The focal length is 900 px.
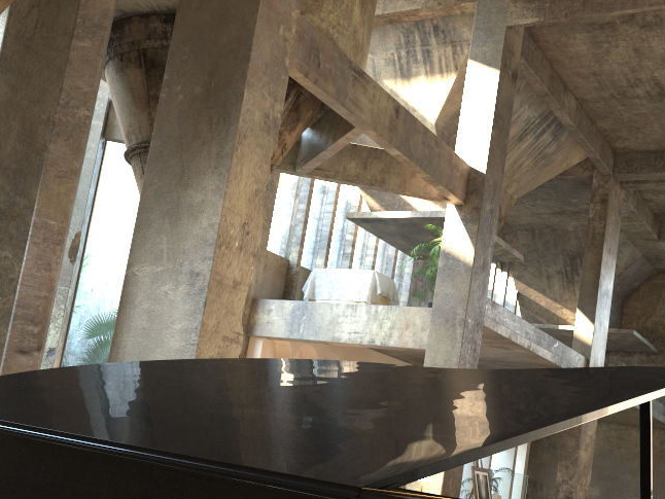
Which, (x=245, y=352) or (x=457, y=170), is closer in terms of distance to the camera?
(x=457, y=170)

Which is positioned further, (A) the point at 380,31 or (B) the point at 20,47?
(A) the point at 380,31

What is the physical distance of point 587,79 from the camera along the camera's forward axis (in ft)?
59.6

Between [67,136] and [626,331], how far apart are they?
2079 centimetres

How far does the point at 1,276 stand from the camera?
10.5 meters

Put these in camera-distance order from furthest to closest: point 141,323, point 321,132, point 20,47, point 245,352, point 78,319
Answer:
point 78,319 → point 245,352 → point 321,132 → point 20,47 → point 141,323

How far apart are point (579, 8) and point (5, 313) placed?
9.95 metres

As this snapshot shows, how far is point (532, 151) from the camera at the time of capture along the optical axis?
65.9 ft

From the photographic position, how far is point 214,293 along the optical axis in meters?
8.24

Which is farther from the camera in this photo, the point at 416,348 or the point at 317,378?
the point at 416,348

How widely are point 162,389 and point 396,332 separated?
13.9 metres

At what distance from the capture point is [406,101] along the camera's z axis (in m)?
17.6

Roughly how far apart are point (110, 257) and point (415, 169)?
4498cm

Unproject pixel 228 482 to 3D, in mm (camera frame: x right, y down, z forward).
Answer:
(-110, 245, 937)

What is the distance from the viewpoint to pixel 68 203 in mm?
8638

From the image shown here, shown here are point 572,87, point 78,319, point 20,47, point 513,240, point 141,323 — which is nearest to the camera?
point 141,323

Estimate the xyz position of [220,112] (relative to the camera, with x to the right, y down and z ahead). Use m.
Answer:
(-1.06, -1.29, 8.68)

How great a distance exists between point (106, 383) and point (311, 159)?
12.4m

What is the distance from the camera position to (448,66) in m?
16.9

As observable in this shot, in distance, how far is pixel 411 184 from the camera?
583 inches

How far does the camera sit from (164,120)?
9066mm

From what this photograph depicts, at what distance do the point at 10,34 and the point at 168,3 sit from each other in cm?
187

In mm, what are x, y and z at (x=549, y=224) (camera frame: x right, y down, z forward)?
(6183, -686, 26113)
